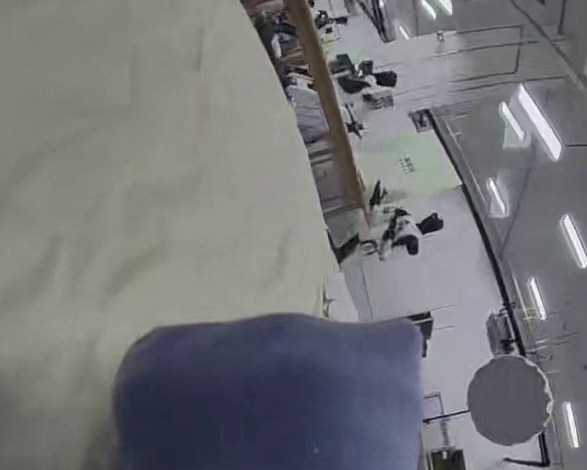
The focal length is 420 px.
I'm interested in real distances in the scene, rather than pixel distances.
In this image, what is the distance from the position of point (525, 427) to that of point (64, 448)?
4060 millimetres

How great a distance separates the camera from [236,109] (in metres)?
0.458

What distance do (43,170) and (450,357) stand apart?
876.2 cm

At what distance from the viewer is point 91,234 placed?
0.155 m

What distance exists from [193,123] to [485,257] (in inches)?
374.64

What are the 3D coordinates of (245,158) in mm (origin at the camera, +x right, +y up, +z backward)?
(-49, 83, -443)

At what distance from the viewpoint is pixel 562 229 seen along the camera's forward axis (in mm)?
7161

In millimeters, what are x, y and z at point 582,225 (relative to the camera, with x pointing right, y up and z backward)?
(5245, 522, -6580)

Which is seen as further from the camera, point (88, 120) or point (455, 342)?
point (455, 342)

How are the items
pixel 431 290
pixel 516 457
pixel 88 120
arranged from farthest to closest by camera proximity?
pixel 516 457
pixel 431 290
pixel 88 120

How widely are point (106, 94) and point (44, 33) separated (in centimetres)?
4.7

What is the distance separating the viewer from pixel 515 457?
24.210 ft

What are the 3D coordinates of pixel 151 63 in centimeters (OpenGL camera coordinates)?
(-9.0, 12.0, -26.1)

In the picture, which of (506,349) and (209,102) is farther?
(506,349)

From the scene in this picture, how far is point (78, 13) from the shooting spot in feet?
0.602

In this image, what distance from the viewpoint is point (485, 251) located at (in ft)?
29.085

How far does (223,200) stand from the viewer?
0.334 metres

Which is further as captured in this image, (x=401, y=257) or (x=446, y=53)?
(x=446, y=53)

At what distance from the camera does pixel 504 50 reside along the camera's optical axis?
637.4cm

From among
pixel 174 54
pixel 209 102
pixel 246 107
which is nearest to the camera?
pixel 174 54

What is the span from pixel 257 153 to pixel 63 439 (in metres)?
0.434

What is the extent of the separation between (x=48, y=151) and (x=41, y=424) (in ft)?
0.328

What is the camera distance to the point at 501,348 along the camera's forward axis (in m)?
8.225
